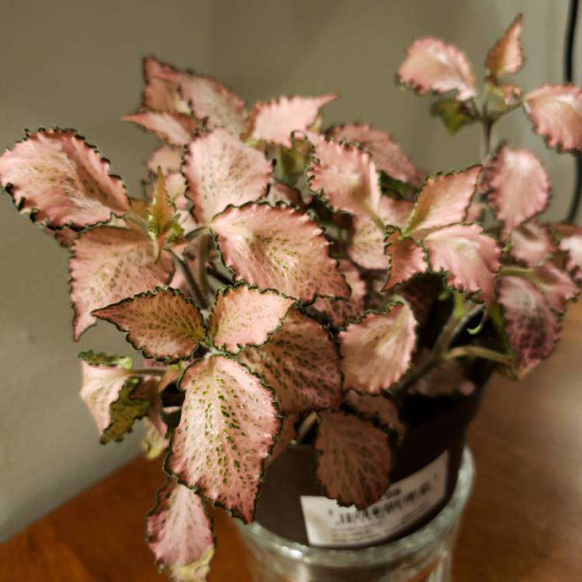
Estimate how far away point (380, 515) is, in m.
0.392
